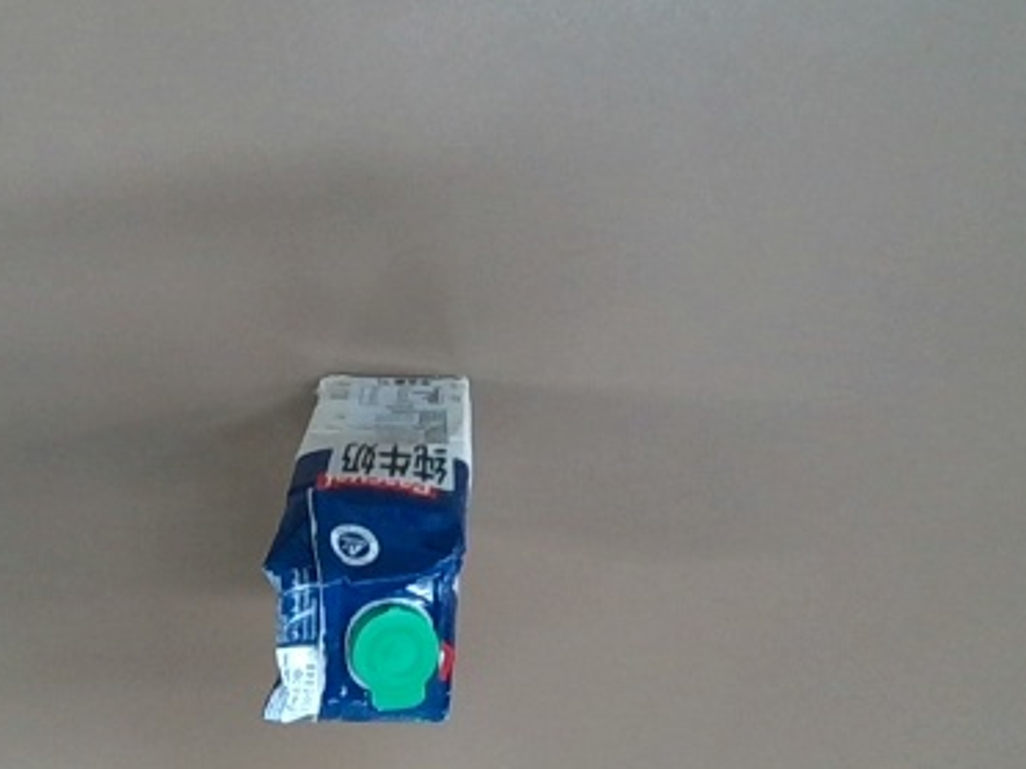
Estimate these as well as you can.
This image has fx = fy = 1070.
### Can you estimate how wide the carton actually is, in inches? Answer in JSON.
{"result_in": 2.7}

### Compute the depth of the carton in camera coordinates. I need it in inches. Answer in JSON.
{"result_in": 14.8}

